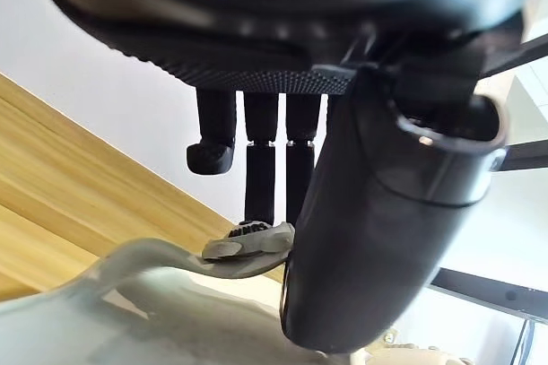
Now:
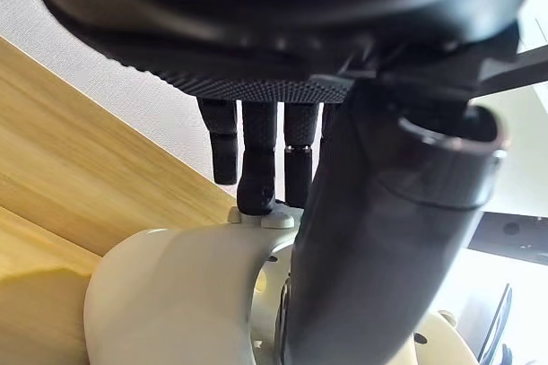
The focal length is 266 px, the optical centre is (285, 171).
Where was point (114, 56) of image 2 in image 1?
on the gripper
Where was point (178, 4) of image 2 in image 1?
on the gripper
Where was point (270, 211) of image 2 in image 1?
on the gripper
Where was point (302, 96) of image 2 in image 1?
on the gripper
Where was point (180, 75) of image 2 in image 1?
on the gripper
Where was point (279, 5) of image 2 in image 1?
on the gripper
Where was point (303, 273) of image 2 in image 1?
on the gripper
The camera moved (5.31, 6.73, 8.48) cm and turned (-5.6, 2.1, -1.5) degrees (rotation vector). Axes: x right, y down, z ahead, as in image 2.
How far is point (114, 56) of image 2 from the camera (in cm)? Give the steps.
In image 1: it moves with the camera, so can't triangulate
Depth by eye ~ 5.5 cm
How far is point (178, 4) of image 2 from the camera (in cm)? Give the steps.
In image 1: it moves with the camera, so can't triangulate
Depth by eye ~ 4.5 cm
